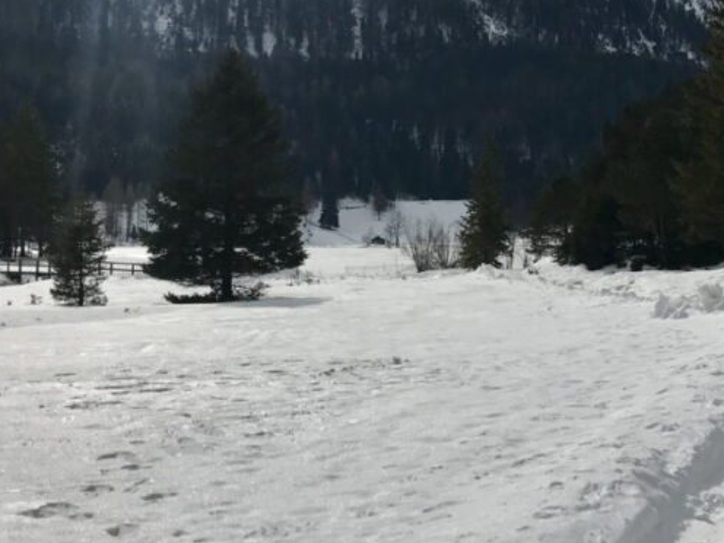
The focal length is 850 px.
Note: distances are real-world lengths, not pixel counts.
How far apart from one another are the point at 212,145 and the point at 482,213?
31277 millimetres

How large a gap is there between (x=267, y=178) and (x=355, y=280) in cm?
1307

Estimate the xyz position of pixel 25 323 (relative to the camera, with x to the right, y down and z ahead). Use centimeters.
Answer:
(-827, 118, 2336)

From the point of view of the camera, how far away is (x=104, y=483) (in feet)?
24.7

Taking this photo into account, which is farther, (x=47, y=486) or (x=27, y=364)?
(x=27, y=364)

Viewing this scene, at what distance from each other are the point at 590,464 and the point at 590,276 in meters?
30.5

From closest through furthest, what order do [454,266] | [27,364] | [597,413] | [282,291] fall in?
[597,413]
[27,364]
[282,291]
[454,266]

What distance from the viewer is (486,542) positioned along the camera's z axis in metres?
5.61

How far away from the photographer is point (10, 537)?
6.33 metres

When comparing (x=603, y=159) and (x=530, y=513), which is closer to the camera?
(x=530, y=513)

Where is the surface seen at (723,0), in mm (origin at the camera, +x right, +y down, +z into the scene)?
(13530, -10145, 29275)

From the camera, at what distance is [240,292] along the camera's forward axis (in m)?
33.6

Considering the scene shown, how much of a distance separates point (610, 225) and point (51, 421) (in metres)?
37.6

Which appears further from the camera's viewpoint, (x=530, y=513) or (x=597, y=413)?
(x=597, y=413)

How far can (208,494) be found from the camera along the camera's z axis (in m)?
7.17

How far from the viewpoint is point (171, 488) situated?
736 cm

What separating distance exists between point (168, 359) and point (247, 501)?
7.76m

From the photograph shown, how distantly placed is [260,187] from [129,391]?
20.9 metres

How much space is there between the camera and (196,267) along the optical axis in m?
32.2

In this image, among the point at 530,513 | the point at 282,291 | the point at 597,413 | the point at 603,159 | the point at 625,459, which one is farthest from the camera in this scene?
the point at 603,159

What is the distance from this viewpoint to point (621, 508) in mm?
6041

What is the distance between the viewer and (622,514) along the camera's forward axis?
234 inches

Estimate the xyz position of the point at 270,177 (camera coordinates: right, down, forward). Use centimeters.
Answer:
(-322, -353, 3188)
